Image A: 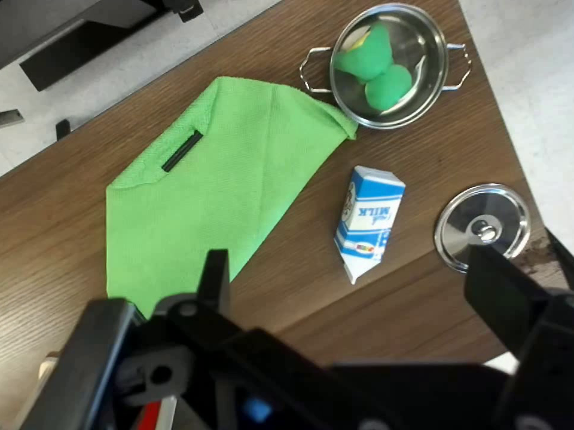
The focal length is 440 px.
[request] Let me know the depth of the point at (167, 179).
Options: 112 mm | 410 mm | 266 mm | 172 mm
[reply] 410 mm
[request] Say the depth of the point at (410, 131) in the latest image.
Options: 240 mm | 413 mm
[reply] 413 mm
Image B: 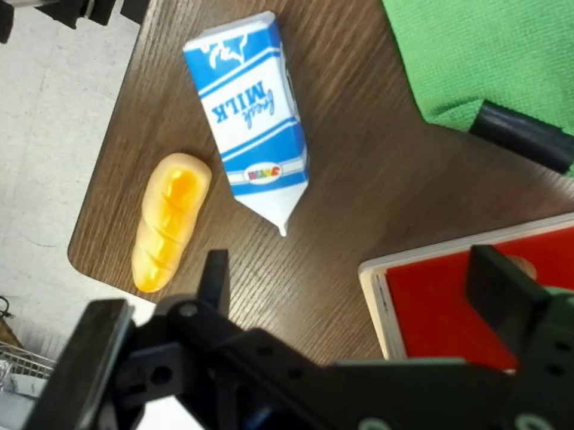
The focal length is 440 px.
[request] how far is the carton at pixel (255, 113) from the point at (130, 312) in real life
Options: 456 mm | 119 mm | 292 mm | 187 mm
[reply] 119 mm
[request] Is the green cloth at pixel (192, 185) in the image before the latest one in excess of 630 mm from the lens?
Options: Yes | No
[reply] No
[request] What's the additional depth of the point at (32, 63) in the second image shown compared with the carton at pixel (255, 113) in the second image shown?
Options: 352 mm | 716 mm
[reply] 716 mm
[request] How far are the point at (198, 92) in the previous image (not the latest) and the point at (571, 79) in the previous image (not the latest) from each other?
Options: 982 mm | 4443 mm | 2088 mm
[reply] 982 mm
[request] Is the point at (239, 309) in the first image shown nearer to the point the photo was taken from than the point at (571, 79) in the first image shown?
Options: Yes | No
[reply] Yes
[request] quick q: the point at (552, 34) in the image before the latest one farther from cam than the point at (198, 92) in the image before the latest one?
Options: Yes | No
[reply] Yes
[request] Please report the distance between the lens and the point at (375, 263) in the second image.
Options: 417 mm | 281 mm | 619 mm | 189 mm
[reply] 281 mm
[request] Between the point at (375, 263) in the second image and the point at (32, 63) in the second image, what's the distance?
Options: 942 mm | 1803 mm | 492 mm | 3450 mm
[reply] 942 mm
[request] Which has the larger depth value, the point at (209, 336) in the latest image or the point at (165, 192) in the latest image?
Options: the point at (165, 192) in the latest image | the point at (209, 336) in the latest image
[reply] the point at (165, 192) in the latest image
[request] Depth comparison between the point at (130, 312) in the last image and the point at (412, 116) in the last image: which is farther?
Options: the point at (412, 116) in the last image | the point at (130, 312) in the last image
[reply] the point at (412, 116) in the last image
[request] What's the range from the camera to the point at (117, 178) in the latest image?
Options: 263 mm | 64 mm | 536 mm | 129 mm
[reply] 263 mm
